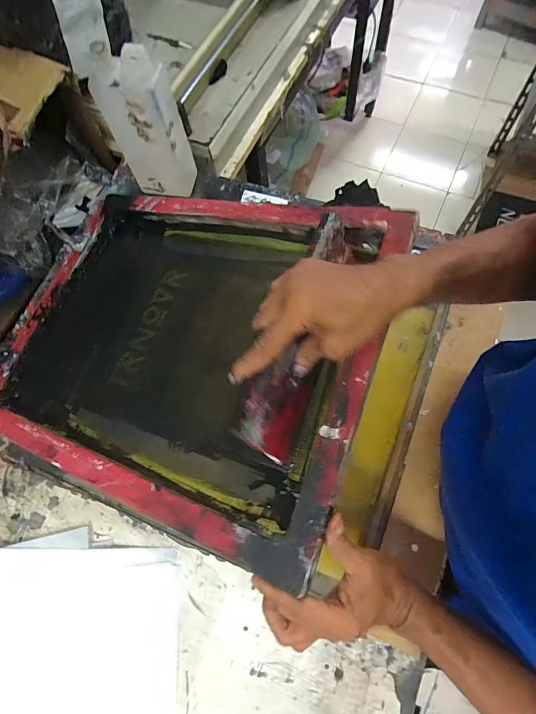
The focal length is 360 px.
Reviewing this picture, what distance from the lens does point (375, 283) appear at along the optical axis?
28.2 cm

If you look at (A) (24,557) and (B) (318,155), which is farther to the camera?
(B) (318,155)

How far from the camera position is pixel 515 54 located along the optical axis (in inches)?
66.25

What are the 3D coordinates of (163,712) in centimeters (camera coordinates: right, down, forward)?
(-12.0, 40.8, 41.5)

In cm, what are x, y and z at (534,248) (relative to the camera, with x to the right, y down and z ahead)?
(22.6, -9.2, 30.6)

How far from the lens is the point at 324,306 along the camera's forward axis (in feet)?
0.911

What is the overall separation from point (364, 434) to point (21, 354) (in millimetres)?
516

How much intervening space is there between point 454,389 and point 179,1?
1012 millimetres

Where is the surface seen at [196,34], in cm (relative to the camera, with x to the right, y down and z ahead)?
(-17.0, -76.5, 85.7)

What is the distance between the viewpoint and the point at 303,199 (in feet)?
2.041

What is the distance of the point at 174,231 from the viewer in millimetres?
564

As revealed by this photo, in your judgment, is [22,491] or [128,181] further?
[128,181]

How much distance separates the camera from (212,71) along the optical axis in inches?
28.71

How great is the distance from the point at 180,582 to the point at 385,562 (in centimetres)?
26.9

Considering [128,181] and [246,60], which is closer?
[128,181]

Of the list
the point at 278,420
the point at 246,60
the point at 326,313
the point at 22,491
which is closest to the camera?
the point at 326,313

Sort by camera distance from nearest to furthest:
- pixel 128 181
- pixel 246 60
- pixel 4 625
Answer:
pixel 4 625 → pixel 128 181 → pixel 246 60

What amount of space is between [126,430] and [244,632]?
11.21 inches

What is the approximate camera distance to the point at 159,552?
0.473 metres

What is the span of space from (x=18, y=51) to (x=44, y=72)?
53 mm

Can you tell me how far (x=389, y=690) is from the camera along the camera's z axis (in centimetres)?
41.1

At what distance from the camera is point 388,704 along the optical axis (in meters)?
0.408

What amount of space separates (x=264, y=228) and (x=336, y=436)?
0.301m
